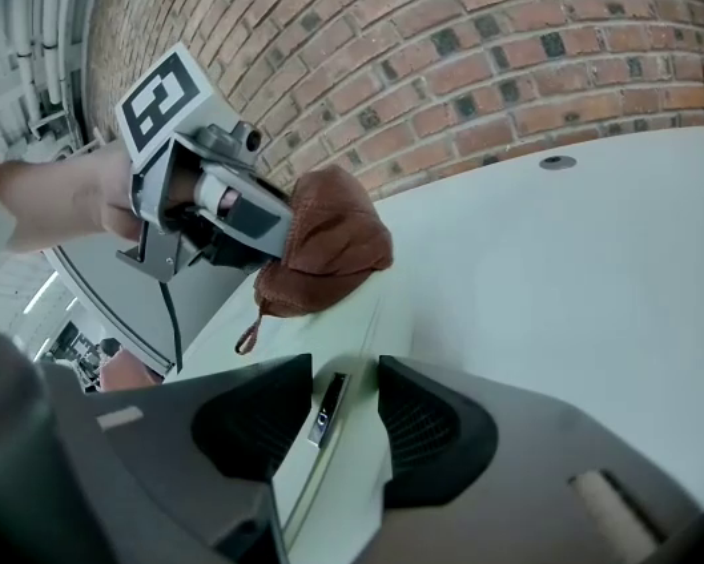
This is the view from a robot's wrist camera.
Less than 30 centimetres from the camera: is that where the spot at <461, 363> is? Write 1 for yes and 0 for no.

1

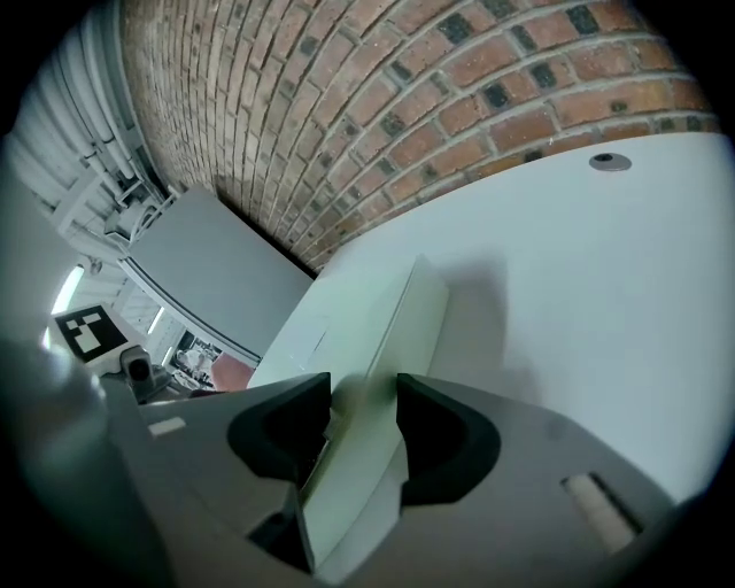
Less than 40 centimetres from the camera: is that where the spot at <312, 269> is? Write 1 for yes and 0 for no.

0

